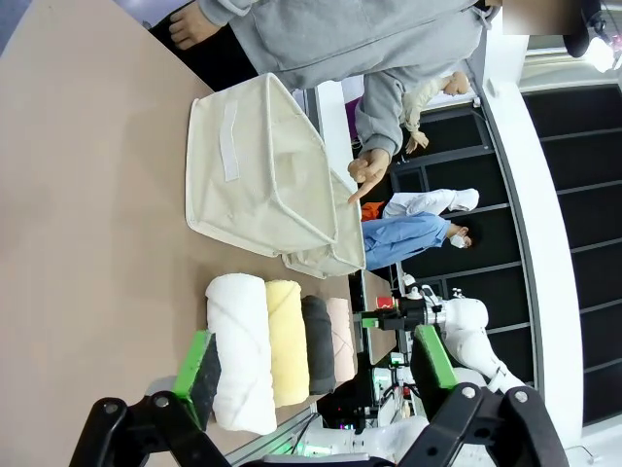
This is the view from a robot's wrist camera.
Query: need distance the surface at (320, 167) to the surface at (424, 169)
1. 12.7 ft 2. 54.1 ft 3. 26.2 ft
Result: 1.
Query: If I'm looking through this camera, how far away is the surface at (387, 349)?
1. 7.9 ft 2. 25.8 ft 3. 14.3 ft 4. 46.6 ft
Result: 1.
Query: What distance separates the surface at (320, 167) from the camera?
1. 1.4 ft 2. 0.9 ft 3. 2.4 ft
Result: 3.
Query: Where along the depth axis is the surface at (293, 274), counting from the camera?
1. 9.5 ft 2. 2.6 ft 3. 4.9 ft 4. 18.2 ft
Result: 2.
Query: Estimate how far the surface at (293, 274) lies from the surface at (548, 45) in the physical scene.
1. 14.7 ft 2. 23.6 ft
Result: 1.
Query: What is the distance between the surface at (495, 114) and the surface at (387, 349), measured point to point?
1. 22.1 ft 2. 10.4 ft
Result: 2.
